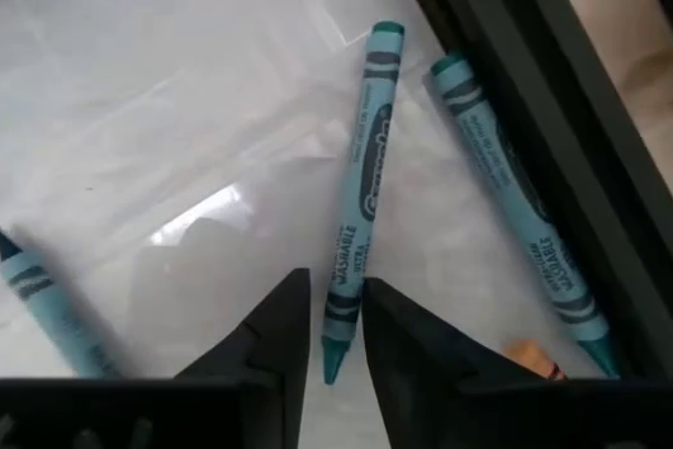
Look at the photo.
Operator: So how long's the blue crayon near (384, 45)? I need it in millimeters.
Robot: Approximately 95 mm.
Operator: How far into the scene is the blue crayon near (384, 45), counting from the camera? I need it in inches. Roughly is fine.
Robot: It's about 4 in away.
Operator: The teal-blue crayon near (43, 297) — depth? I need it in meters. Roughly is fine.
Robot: 0.11 m or so.
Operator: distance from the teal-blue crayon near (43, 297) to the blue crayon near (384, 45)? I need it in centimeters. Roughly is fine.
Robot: About 11 cm, straight-line.
